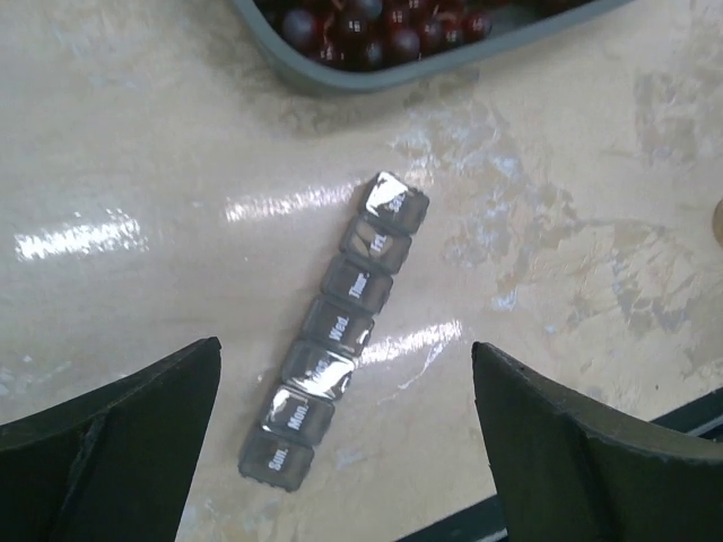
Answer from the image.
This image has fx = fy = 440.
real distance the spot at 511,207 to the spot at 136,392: 29.5 cm
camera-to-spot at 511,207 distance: 33.1 cm
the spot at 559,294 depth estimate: 34.7 cm
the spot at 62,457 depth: 6.9 cm
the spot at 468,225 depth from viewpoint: 31.9 cm
